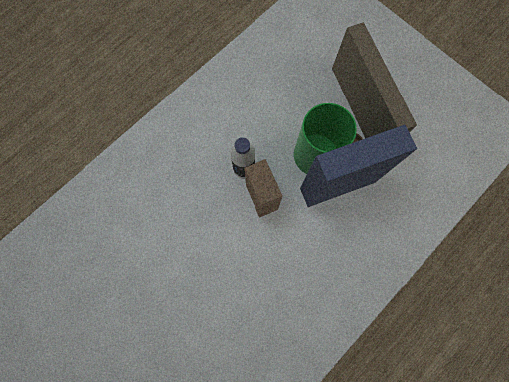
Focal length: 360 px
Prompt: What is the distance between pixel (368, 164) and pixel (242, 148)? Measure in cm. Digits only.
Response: 23.6

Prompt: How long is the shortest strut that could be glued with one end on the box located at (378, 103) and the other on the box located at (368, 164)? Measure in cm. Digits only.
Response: 2.5

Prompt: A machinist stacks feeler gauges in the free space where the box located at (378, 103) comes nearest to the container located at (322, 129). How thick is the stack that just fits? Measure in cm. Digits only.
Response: 7.4

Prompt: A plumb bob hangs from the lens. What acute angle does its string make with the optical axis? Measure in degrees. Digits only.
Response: 14

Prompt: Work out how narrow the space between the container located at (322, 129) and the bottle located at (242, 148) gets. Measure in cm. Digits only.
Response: 9.5

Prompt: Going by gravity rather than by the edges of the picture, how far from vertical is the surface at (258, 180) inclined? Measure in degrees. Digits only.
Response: 90

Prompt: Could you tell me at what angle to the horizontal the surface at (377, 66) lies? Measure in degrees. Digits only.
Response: 0

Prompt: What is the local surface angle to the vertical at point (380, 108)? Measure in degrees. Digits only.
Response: 0

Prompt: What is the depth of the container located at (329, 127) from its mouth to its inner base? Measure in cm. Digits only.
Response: 15.3

